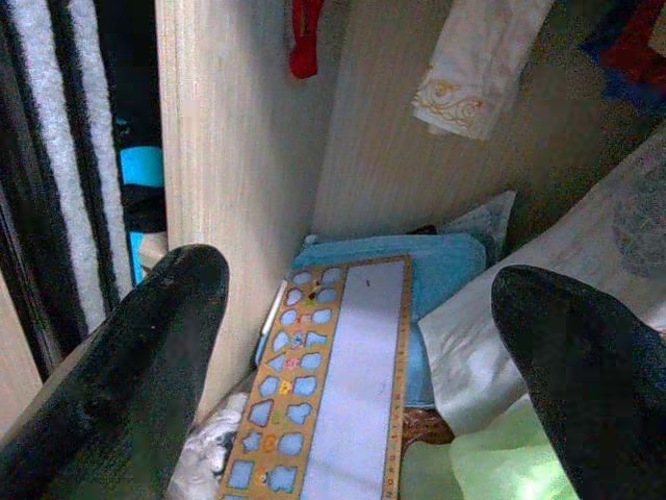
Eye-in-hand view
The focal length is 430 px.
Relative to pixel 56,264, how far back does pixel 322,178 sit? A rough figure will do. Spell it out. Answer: Forty-five centimetres.
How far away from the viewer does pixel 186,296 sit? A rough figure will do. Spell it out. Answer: Eight centimetres.
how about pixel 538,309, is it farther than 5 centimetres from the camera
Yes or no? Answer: Yes.
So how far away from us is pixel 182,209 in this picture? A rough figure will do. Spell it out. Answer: Thirty-three centimetres.
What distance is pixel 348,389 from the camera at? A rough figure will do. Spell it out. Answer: Forty-nine centimetres.
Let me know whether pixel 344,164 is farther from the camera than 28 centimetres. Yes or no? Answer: Yes.
